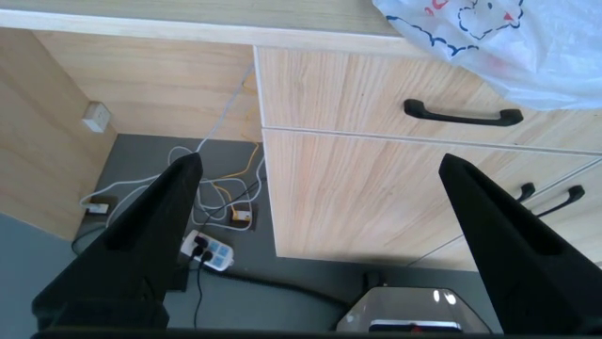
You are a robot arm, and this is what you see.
Pick the farther one: the point at x=132, y=40 or the point at x=508, y=266. -> the point at x=132, y=40
does the point at x=126, y=92 sit closer to the lens than the point at x=281, y=92 does -> no
The point at x=87, y=171 is how far from the camera, in centimetres? A rough figure will do. -> roughly 106cm
Report the depth difference of the point at x=205, y=138 with respect to the point at x=290, y=154. Give it in centimetres. A rough figure will do. -> roughly 73cm
Measure how far the point at x=87, y=171 and the point at x=281, y=92 are from each other. Give it in centimetres. A rough figure will do. -> roughly 100cm
The point at x=132, y=40 to the point at x=205, y=138, how far, in centimetres? A rough figure will do. -> roughly 43cm
